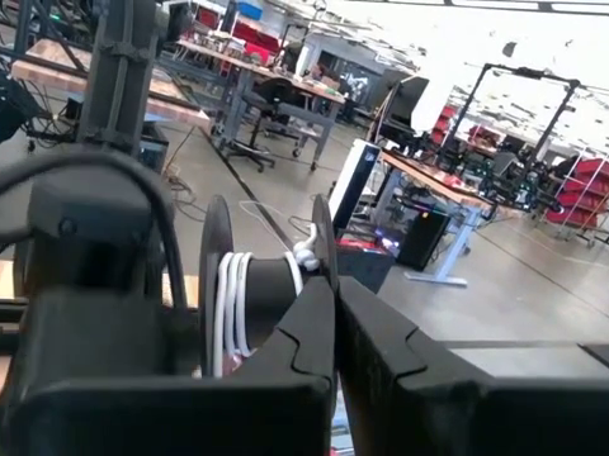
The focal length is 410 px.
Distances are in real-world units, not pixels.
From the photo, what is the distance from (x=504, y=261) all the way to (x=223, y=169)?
10.773 ft

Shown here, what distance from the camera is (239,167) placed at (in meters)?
4.433

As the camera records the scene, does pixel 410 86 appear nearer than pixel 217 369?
No

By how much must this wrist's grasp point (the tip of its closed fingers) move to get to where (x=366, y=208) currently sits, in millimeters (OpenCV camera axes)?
(565, -203, 3750)

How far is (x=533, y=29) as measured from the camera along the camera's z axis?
462.8 cm

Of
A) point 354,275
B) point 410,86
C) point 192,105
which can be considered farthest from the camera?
point 410,86

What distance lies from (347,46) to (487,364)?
408.0 cm

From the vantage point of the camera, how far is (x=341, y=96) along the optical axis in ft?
15.992

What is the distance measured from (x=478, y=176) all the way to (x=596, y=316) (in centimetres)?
195.5

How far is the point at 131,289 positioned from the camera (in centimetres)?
20.0

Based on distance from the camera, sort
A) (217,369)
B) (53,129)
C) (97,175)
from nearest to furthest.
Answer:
(217,369) < (97,175) < (53,129)

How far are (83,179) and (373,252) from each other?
225.1 centimetres

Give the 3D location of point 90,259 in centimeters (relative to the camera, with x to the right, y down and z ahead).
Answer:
(-9.7, 1.4, 18.3)

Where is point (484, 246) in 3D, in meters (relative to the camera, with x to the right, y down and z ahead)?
(2.146, 0.220, 4.965)

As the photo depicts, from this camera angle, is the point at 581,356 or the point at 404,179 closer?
the point at 581,356

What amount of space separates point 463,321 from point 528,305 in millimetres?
1101

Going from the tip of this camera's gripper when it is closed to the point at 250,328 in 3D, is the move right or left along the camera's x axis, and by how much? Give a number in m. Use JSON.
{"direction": "left", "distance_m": 0.023}

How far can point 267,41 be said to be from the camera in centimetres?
491.1

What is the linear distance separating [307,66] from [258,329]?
5.380 metres

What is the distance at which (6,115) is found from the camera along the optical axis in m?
1.798

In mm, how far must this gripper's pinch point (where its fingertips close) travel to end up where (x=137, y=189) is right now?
136

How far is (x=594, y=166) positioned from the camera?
5.220m

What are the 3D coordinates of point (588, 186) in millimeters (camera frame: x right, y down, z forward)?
(3643, -530, 5340)

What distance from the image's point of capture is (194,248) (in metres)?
2.550

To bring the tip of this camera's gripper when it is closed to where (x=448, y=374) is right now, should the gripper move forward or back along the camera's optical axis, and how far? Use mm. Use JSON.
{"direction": "back", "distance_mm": 51}

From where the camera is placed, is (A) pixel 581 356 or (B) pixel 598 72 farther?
(B) pixel 598 72

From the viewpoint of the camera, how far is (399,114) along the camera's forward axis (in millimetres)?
3728
